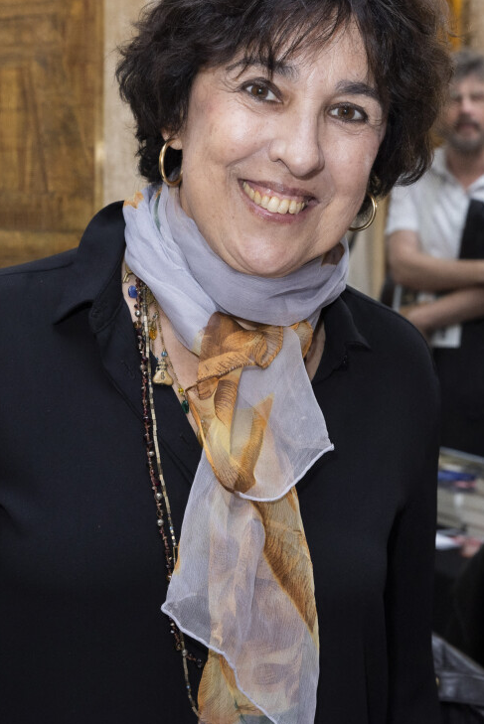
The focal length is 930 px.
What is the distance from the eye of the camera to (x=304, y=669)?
1.35 metres

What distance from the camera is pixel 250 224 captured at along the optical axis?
133cm

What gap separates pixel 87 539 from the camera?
1.26 meters

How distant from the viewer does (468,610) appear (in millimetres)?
2434

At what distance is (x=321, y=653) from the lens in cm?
141

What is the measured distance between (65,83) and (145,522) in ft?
10.4

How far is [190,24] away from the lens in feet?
4.42

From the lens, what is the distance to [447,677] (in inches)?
71.7

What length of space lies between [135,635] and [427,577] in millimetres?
564

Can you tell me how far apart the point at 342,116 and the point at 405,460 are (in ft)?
1.81

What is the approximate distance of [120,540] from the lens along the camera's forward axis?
128cm

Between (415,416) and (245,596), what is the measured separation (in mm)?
431

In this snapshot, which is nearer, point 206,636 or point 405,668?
point 206,636

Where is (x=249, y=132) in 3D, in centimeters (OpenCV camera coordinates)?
(1, -32, 129)

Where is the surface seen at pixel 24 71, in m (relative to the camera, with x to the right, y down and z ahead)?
(-0.99, -1.32, 4.18)

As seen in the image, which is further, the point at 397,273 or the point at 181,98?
the point at 397,273

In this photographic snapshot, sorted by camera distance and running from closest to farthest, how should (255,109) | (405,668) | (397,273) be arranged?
(255,109), (405,668), (397,273)

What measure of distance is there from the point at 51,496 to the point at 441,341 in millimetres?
2723

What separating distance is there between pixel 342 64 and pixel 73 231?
3017 mm

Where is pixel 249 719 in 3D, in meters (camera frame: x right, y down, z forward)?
(0.01, 0.52, 1.35)

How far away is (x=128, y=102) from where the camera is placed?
160cm

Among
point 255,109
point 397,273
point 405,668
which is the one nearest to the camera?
point 255,109
